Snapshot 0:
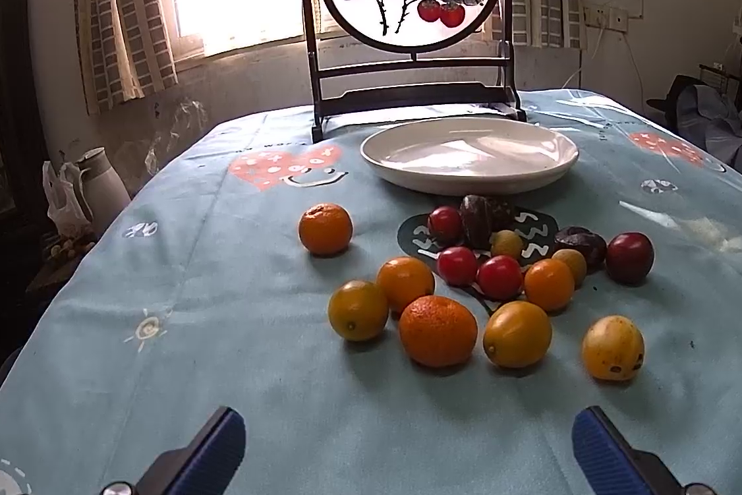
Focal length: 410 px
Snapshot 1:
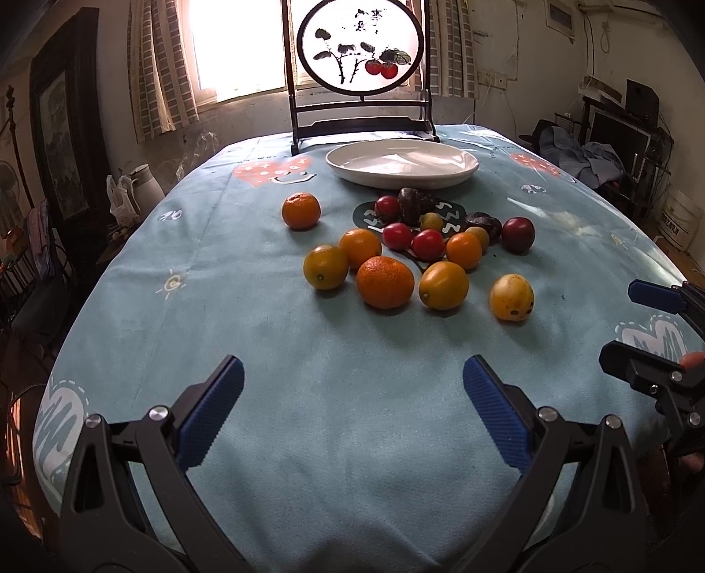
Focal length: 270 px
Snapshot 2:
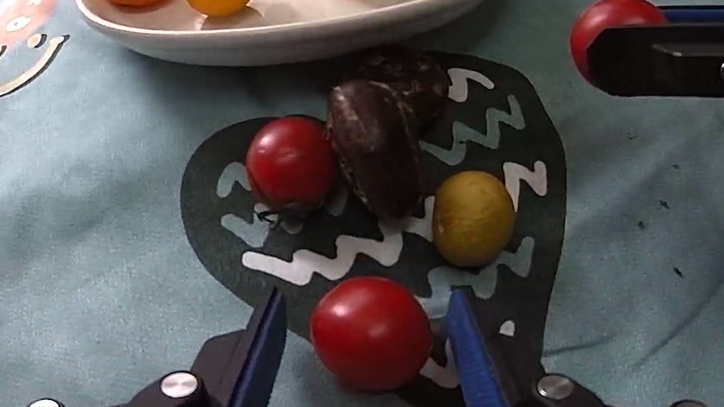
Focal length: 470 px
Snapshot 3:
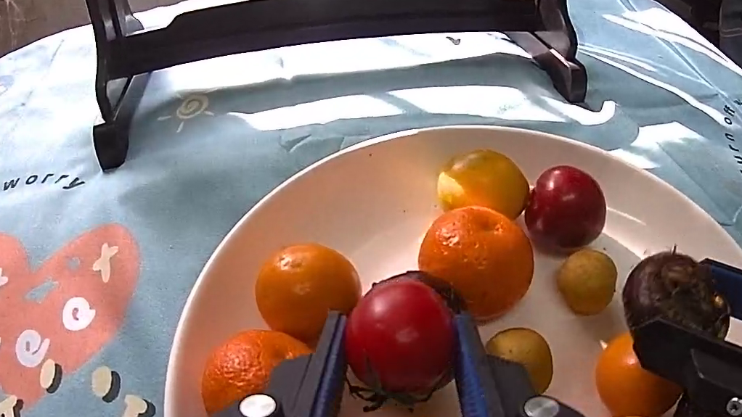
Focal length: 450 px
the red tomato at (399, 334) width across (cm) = 2.8
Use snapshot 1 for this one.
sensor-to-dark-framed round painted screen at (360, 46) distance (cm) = 46.5
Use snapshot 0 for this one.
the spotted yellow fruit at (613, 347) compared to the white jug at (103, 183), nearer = spotted yellow fruit
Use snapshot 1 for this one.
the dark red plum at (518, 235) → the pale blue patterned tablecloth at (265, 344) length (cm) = 26.4
